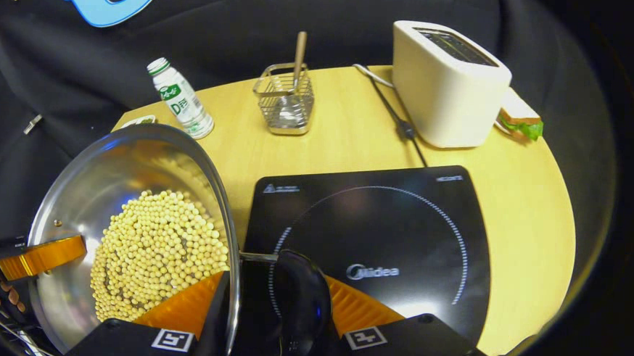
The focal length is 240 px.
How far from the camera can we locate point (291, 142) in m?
0.39

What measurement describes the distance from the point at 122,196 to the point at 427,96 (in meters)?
0.40

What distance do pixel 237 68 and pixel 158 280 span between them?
2.193 ft

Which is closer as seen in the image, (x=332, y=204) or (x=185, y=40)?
(x=332, y=204)

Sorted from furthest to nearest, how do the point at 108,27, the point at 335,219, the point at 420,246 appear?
the point at 108,27
the point at 335,219
the point at 420,246

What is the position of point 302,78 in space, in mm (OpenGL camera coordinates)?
(-17, 174, -332)

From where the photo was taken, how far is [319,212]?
0.25 meters

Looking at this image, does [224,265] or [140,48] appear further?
[140,48]

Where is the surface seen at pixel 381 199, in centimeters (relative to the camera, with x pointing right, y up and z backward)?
(7.1, -2.6, -24.6)

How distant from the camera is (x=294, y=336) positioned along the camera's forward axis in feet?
0.23

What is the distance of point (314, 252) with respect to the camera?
0.727ft

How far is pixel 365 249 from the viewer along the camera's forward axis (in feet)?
0.71

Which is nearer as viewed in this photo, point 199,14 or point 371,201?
point 371,201

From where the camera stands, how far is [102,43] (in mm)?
356

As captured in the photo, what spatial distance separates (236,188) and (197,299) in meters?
0.27

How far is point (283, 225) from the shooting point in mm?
244

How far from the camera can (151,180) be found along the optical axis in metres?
0.17

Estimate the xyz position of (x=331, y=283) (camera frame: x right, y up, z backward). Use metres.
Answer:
(0.011, -0.065, -0.116)

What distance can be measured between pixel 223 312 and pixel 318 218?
170 millimetres

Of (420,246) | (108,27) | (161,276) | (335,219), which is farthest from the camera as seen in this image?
(108,27)

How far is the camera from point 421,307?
6.69 inches

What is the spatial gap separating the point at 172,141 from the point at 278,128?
25.7 cm

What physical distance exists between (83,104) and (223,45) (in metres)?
0.59
